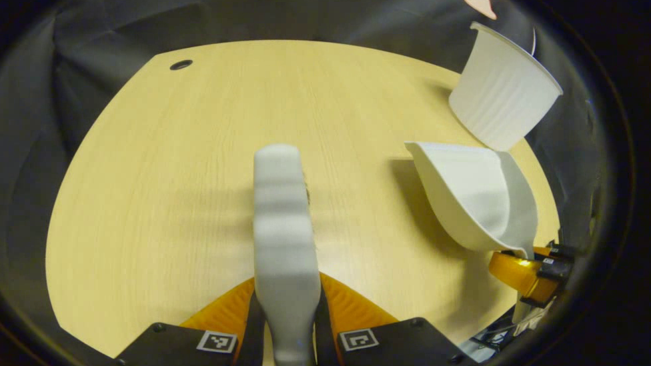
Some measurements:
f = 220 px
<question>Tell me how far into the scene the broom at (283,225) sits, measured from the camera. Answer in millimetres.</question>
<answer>120 millimetres.</answer>
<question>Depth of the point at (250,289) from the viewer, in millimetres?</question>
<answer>111 millimetres.</answer>
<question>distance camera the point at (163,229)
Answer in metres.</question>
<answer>0.184 metres.</answer>
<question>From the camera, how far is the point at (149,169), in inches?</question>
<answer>8.5 inches.</answer>
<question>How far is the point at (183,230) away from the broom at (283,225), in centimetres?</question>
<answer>15.0 centimetres.</answer>
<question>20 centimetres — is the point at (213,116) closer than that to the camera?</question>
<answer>No.</answer>
